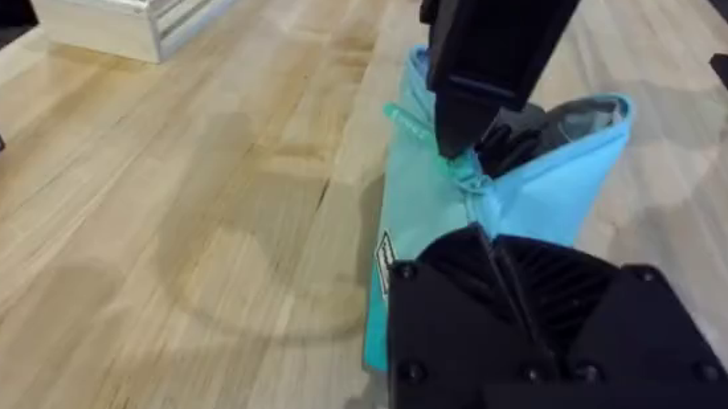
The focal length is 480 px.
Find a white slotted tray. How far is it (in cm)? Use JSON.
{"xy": [131, 7], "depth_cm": 40.9}
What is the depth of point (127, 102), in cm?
40.6
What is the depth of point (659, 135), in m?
0.47
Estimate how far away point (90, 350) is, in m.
0.24
